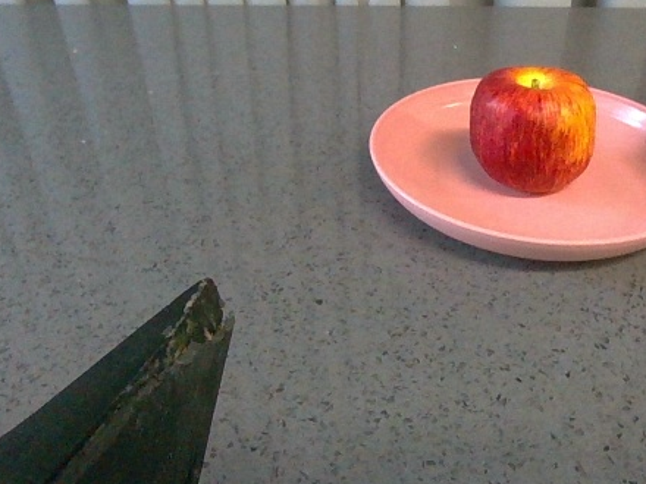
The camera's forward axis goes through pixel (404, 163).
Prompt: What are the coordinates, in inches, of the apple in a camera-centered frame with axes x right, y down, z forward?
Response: 2.6, -0.7, 11.6

